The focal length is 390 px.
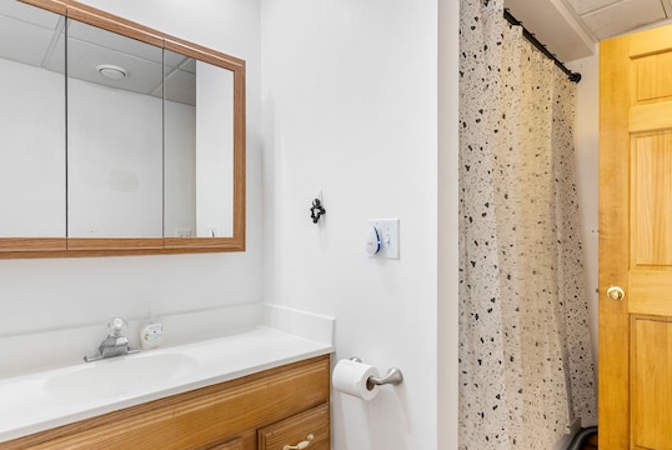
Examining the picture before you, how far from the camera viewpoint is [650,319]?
174 centimetres

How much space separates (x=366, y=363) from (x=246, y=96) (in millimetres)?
1298

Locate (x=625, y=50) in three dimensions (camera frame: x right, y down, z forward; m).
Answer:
(1.34, -0.81, 1.84)

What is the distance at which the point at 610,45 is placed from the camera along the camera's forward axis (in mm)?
1884

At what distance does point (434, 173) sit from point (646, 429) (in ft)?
5.38

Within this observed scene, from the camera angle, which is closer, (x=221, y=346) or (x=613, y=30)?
(x=221, y=346)

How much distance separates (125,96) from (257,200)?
0.68 metres

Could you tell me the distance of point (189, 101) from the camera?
1.62 m

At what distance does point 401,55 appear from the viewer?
1303 mm

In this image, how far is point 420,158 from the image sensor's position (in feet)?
4.07

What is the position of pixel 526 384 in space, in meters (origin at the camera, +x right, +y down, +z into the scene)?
(0.92, 0.77, 1.84)

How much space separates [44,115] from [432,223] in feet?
4.28

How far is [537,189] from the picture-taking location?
6.76 feet

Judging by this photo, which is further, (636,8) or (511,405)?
(636,8)

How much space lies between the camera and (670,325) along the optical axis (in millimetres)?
1694

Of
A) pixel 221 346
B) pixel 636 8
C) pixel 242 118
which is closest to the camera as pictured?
pixel 221 346

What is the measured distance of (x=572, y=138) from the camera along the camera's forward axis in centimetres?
255

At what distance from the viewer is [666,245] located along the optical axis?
1.72 m

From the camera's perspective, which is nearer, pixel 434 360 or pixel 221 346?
pixel 434 360

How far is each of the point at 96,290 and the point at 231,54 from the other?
1173 mm

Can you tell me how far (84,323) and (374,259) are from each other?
1051mm

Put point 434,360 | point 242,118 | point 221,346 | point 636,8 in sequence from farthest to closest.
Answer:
point 636,8 → point 242,118 → point 221,346 → point 434,360

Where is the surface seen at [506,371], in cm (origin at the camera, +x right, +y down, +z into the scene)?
(73, 63, 163)
